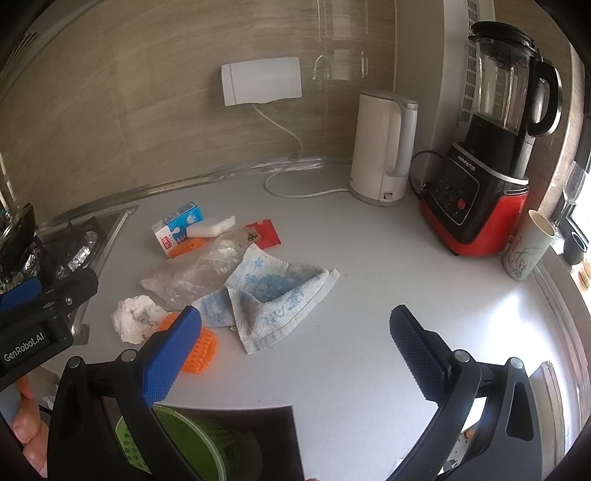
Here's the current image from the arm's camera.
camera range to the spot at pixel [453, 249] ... 369 mm
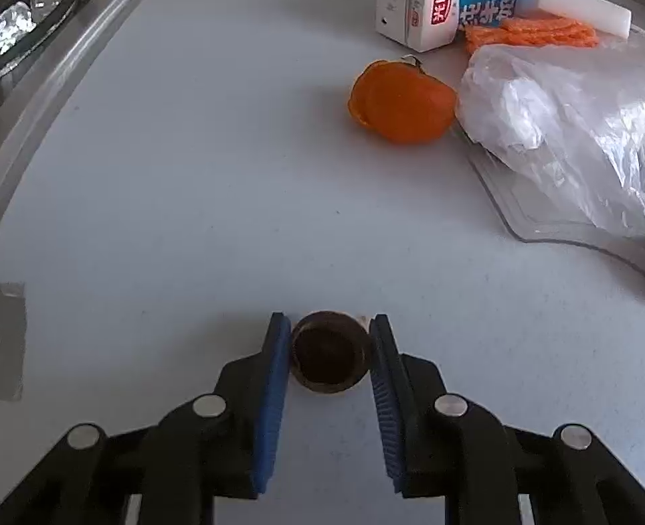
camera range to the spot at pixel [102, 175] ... 161 mm
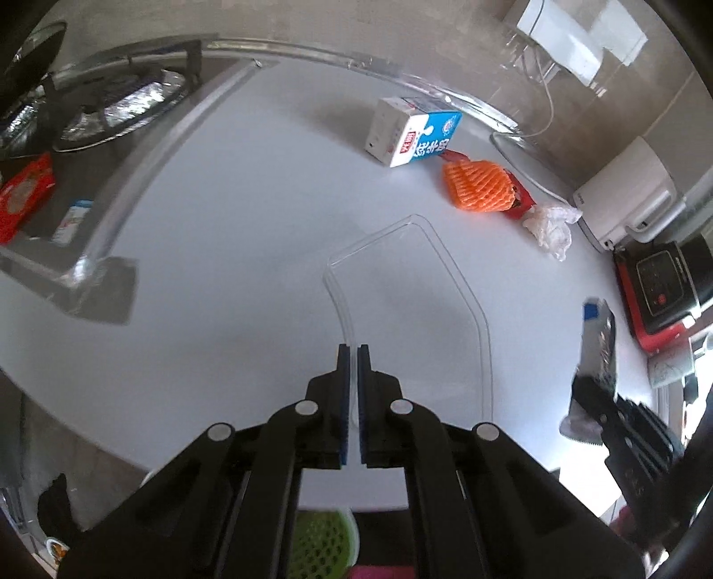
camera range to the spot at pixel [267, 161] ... 215 mm
